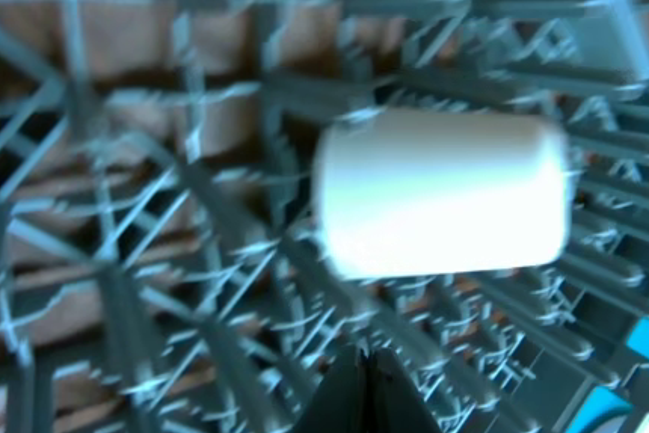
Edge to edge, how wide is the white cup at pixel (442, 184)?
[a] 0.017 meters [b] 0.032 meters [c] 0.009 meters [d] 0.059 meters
[d] 0.059 meters
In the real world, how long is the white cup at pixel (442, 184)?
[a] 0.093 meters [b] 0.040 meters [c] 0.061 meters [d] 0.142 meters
[a] 0.093 meters
